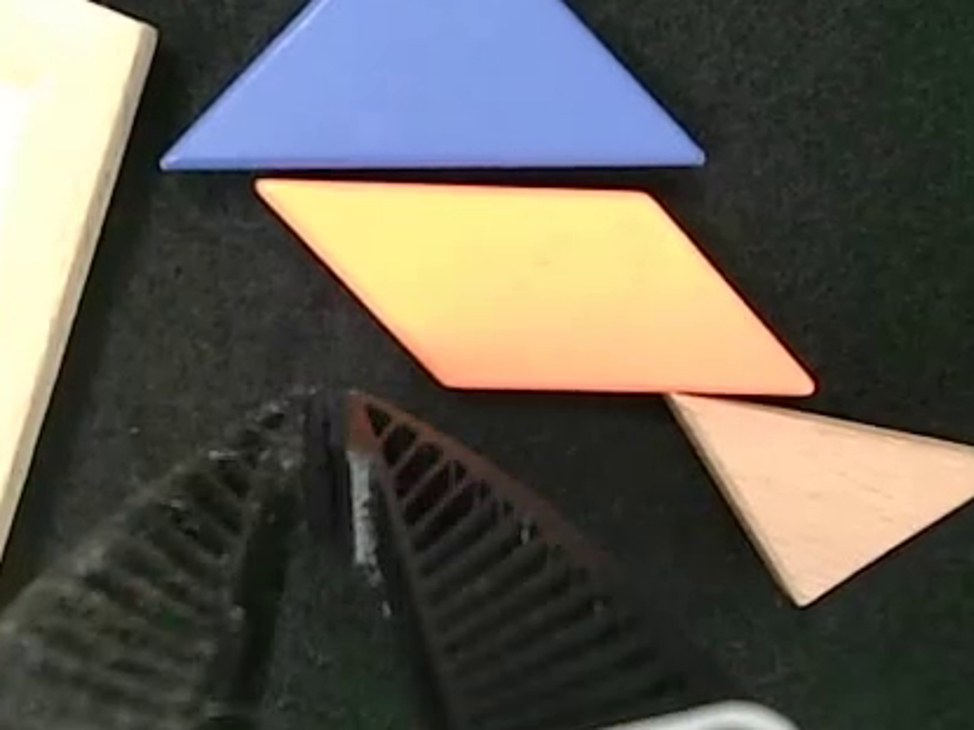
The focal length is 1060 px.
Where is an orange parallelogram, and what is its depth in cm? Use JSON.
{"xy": [531, 289], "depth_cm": 13.4}
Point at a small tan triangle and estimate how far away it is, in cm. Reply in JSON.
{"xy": [836, 489], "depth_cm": 14.2}
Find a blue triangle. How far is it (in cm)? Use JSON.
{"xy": [437, 55], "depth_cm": 13.0}
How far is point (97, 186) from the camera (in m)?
0.133
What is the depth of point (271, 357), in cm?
14.3
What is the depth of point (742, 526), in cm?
15.0
